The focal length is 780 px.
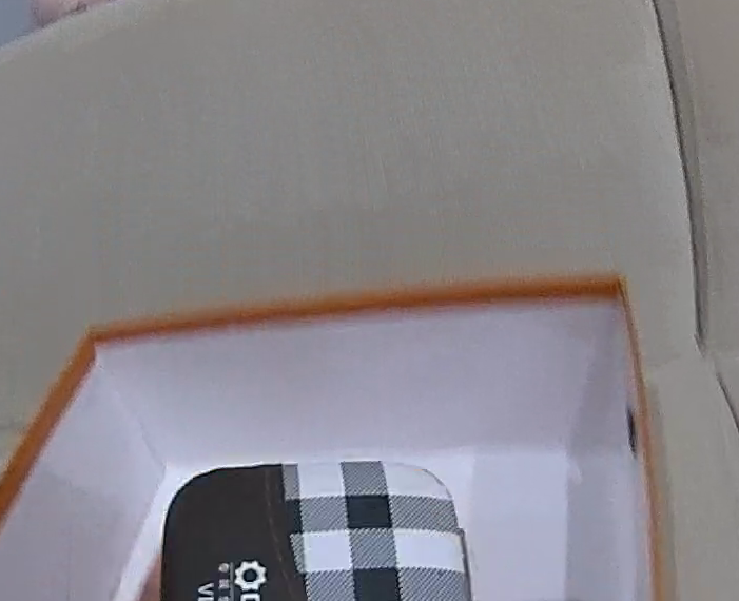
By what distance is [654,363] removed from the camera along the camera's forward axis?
1.694 ft

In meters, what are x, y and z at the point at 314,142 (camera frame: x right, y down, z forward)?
(-0.035, -0.105, 0.517)

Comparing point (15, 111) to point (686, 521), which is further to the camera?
point (15, 111)

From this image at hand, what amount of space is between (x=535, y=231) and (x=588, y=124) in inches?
3.09

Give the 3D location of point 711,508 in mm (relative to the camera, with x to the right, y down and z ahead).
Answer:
(185, 103, 387)

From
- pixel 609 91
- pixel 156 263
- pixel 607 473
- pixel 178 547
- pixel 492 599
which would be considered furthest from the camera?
pixel 156 263

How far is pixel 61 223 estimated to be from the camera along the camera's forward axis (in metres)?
0.560

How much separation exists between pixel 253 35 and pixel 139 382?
0.800 feet

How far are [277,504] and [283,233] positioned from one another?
40.9 centimetres

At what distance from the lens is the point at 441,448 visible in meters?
0.439

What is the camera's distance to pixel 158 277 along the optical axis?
55.5 centimetres

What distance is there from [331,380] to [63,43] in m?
0.348

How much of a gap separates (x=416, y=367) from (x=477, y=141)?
0.171 m

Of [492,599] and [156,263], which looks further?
[156,263]

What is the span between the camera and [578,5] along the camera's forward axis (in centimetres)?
47.4

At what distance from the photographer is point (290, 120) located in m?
0.517

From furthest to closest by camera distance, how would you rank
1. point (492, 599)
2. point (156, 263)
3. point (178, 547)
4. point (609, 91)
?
1. point (156, 263)
2. point (609, 91)
3. point (492, 599)
4. point (178, 547)

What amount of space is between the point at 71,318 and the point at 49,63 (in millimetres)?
199

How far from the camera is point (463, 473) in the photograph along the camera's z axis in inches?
16.83

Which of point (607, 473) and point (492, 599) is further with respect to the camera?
point (607, 473)

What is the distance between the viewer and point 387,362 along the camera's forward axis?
40.6 cm

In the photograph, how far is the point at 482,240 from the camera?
1.683 ft

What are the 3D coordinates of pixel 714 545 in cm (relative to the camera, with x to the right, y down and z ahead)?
(18.0, 11.7, 36.7)
